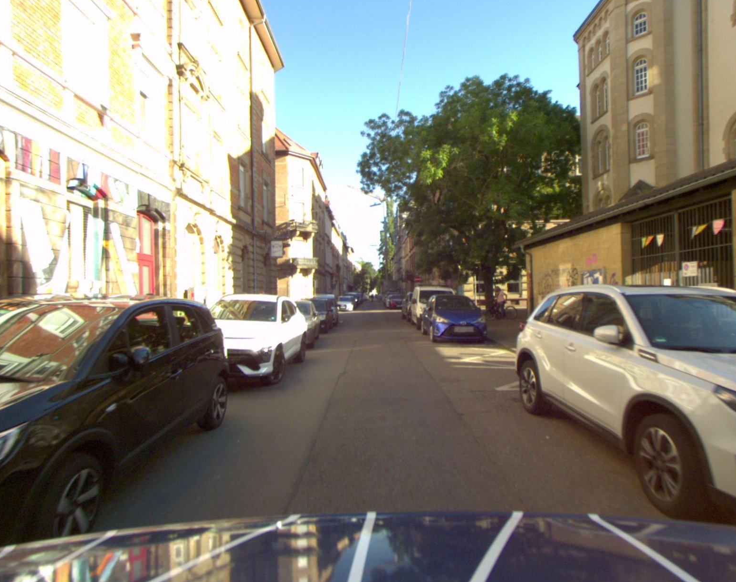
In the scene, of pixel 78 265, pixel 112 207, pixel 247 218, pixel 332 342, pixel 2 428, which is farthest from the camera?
pixel 247 218

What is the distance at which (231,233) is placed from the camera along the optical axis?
58.8 feet

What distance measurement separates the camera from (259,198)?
72.4 ft

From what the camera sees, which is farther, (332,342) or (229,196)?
(229,196)

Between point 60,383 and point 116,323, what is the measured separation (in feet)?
2.92

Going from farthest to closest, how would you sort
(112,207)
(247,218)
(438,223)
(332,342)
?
(438,223) > (247,218) > (332,342) > (112,207)

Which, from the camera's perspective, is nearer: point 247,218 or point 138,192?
point 138,192

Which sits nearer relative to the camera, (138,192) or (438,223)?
(138,192)

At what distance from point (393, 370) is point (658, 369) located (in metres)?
6.63

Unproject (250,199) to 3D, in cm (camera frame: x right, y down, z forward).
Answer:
(-564, -438, 2098)

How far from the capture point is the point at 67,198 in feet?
29.4

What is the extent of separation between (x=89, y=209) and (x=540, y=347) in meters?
9.56

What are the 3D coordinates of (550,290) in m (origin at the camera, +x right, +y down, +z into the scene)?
(6.71, -0.03, 15.74)

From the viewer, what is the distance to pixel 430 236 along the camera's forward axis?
2412 cm

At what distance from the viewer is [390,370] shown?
9.40 metres

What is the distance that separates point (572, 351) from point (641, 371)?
104cm

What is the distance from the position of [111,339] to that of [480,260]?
19.8 meters

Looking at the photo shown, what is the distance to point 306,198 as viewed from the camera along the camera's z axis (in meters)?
40.7

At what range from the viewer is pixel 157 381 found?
3.75 m

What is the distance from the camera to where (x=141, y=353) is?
3.77 metres

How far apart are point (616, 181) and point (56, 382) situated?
21610mm

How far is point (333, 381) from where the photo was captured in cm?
851

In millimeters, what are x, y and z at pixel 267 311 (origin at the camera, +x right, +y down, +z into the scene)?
(-2004, 416, 8667)
